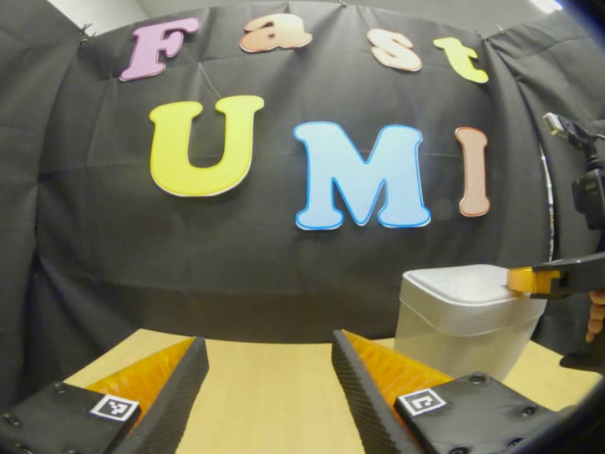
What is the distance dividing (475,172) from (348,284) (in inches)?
19.09

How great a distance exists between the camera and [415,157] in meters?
0.603

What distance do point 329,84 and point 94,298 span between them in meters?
0.907

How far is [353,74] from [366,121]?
0.160m

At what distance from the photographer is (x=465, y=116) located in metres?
0.631

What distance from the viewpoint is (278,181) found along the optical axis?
591mm

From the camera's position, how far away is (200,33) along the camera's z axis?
21.64 inches

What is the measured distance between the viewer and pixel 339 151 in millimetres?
574

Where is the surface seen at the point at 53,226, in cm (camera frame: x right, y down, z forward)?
(-68.9, 0.5, 50.3)

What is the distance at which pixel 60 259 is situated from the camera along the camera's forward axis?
51.6 cm

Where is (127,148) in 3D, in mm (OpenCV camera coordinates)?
(-443, -230, 549)

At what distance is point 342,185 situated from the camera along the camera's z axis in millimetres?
576

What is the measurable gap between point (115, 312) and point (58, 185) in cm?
44.3

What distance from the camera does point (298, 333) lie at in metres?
0.630

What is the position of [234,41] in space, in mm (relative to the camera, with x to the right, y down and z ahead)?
(-168, -592, 560)

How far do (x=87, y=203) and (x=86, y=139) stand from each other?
209 millimetres

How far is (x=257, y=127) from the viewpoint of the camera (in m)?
0.580

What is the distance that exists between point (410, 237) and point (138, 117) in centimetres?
77.4
